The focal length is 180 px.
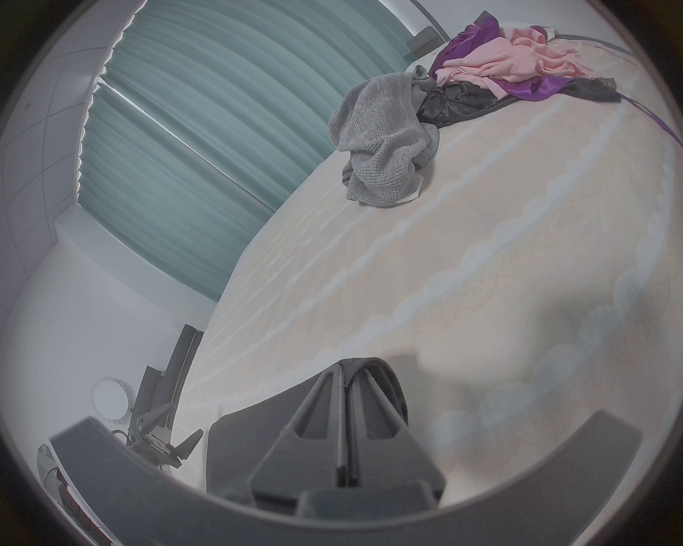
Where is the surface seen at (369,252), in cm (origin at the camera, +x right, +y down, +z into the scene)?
(2.8, -2.1, 18.4)

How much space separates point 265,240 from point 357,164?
669 mm

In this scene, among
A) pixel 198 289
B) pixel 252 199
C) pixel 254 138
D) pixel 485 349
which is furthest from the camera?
pixel 198 289

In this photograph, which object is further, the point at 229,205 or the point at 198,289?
the point at 198,289

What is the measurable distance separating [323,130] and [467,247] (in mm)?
1386

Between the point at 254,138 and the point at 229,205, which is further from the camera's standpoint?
the point at 229,205

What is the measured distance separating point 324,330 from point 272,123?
1444 mm

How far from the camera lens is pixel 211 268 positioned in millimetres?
1839

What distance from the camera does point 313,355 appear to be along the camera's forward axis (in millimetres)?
159

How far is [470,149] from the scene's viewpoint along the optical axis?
0.15m

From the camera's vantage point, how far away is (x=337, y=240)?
249mm

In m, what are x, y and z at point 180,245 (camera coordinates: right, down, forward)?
(-1.746, -0.299, 1.598)

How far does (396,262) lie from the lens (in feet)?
0.49

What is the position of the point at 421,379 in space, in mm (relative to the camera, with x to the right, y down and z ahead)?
(44, 58, 89)

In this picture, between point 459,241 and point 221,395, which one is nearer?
point 459,241

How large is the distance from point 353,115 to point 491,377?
28.4cm

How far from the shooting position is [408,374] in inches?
3.73

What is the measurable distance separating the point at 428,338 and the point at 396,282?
0.05 meters

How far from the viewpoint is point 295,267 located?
0.31m

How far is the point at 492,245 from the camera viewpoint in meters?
0.10

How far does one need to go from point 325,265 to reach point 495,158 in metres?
0.22

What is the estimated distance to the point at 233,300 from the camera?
1.914 feet

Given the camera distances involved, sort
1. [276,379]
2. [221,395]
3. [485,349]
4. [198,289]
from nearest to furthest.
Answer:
[485,349], [276,379], [221,395], [198,289]
